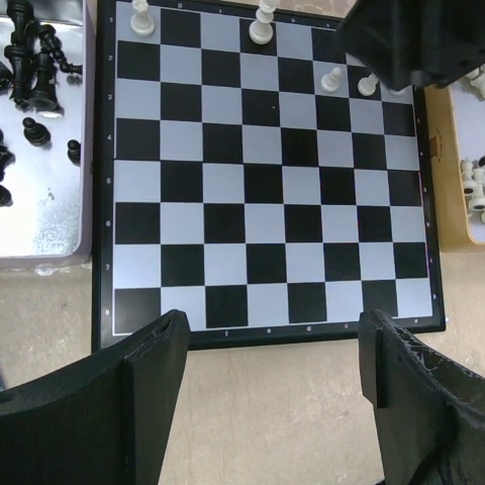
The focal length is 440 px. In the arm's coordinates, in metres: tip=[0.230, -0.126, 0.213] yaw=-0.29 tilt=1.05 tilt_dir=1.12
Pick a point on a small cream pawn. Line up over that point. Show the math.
Small cream pawn: at (328, 83)
Going straight down, the gripper lands at: (224, 326)
Error right in the image: about 0.079 m
Error up in the image: about 0.203 m
Image right, in the arm's axes = (cos(yaw), sin(yaw)) = (cos(-0.29), sin(-0.29)) = (0.958, -0.286)
Image up, in the arm's axes = (-sin(yaw), cos(yaw)) = (0.286, 0.958)
Move = error right * image right + error up * image up = 0.079 * (0.958, -0.286) + 0.203 * (0.286, 0.958) = (0.134, 0.172) m
Goal = tip + move = (0.230, -0.126) + (0.134, 0.172) = (0.364, 0.046) m
Distance to move = sqrt(0.134^2 + 0.172^2) = 0.218 m
Already lined up (within 0.02 m)? 0.218 >= 0.02, so no
